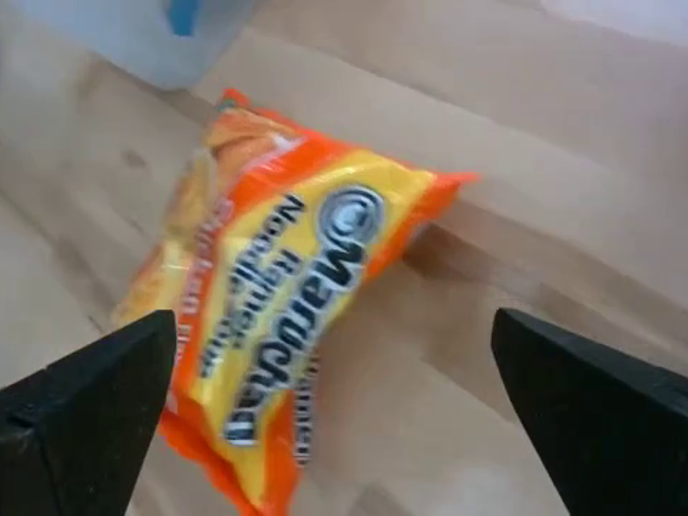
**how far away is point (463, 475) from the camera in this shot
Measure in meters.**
About 0.156 m.

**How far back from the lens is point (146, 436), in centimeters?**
Close to 8.7 cm.

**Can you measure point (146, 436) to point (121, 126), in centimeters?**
I get 22.4 cm.

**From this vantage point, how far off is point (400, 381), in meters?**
Roughly 0.170 m from the viewpoint.

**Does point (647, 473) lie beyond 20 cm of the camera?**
No

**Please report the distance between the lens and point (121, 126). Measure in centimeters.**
25.9 cm from the camera.

